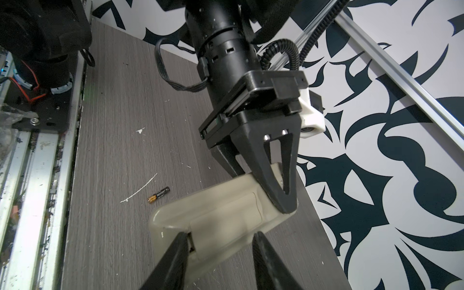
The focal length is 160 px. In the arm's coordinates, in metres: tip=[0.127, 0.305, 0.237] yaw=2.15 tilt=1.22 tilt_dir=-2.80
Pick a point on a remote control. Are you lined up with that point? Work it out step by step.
Remote control: pixel (220, 208)
Going straight down, the gripper lands at: (206, 244)
Gap right in the image ≈ 0.007 m
Gap up in the image ≈ 0.022 m
Image right, in the arm's axes = (cos(yaw), sin(yaw)) = (cos(2.15), sin(2.15)) = (-0.547, 0.837)
Image up, in the arm's axes = (-sin(yaw), cos(yaw)) = (-0.837, -0.547)
Move = gap right × image right + gap up × image up = 0.007 × (-0.547, 0.837) + 0.022 × (-0.837, -0.547) = (-0.022, -0.006) m
Target = tip + move = (0.127, 0.305) + (-0.022, -0.006) = (0.105, 0.299) m
Length of the move = √((-0.022)² + (-0.006)²) = 0.023 m
Lined up (within 0.02 m)? 0.023 ≥ 0.02, so no
